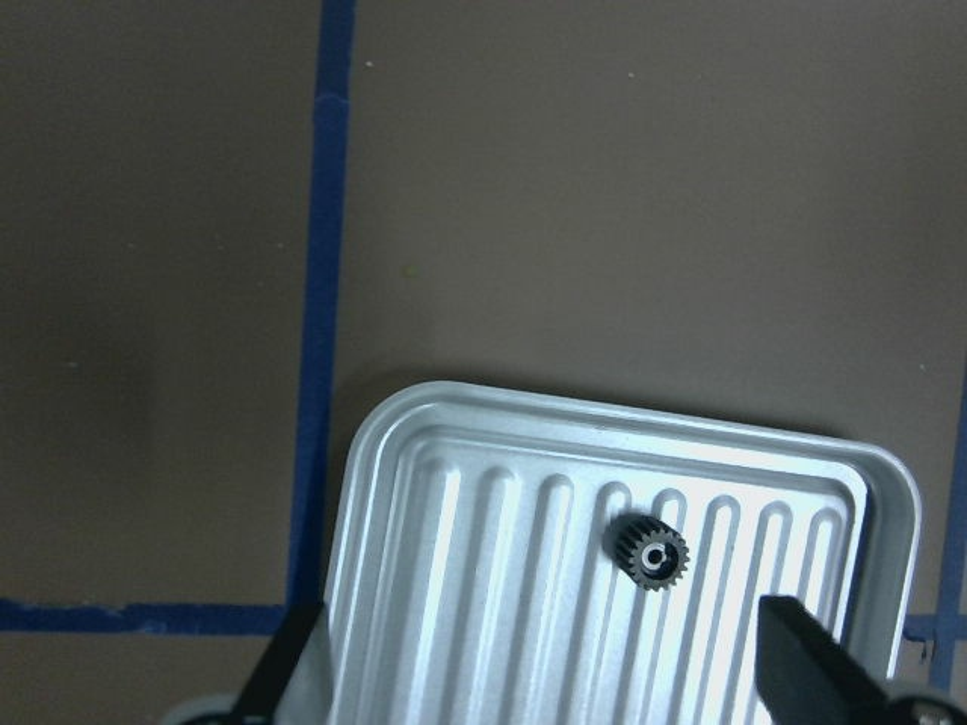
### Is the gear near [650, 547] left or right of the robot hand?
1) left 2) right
2)

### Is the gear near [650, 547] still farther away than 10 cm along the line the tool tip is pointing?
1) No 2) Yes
1)

